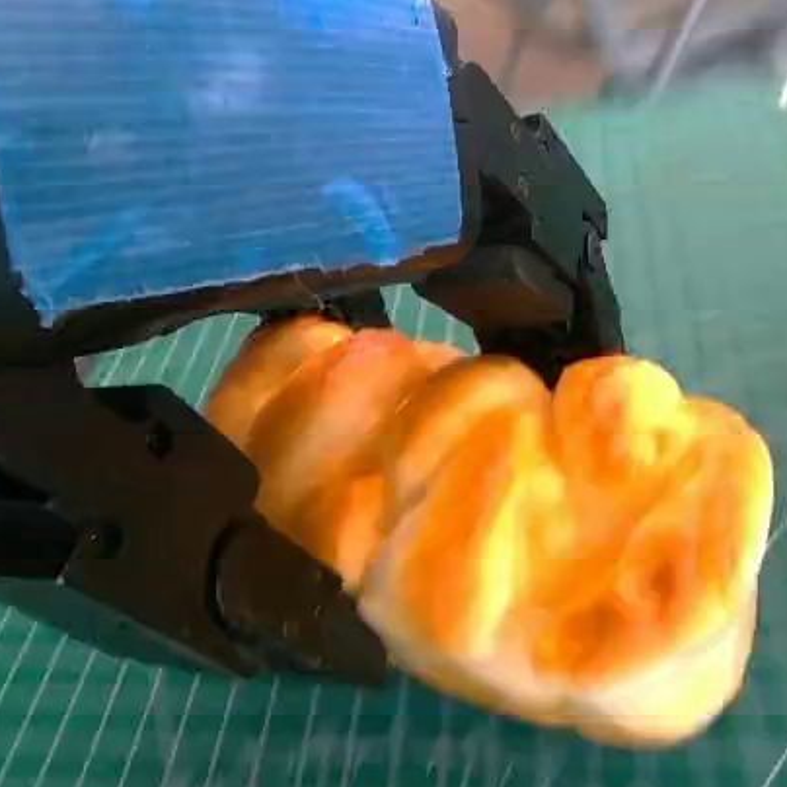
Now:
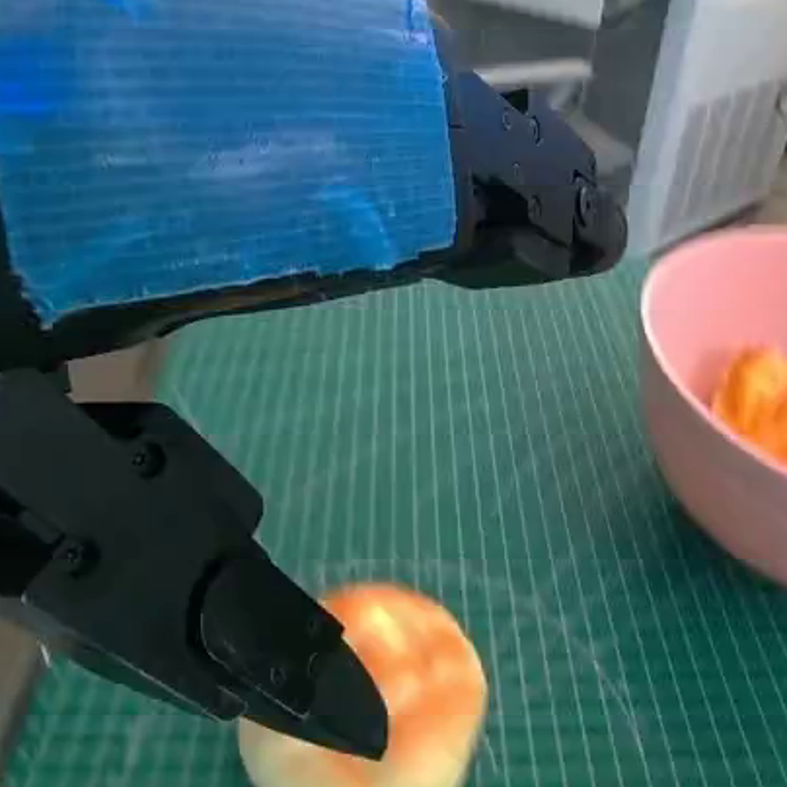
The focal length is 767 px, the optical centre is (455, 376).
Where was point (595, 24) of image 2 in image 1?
out of view
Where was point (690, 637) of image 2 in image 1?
out of view
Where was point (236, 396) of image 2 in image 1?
[193, 386]
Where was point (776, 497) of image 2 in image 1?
out of view
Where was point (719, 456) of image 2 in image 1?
out of view
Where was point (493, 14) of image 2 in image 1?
out of view
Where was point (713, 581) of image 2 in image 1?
out of view
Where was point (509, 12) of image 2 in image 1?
out of view
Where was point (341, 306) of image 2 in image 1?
hidden
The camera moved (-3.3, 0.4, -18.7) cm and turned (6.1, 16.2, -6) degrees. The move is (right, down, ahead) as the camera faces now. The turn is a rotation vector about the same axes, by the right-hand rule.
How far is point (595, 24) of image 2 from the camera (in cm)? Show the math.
Same point in image 1: out of view, so can't triangulate
Estimated depth ~ 128.8 cm
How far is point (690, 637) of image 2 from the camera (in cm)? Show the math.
Same point in image 1: out of view, so can't triangulate
Estimated depth ~ 29.7 cm
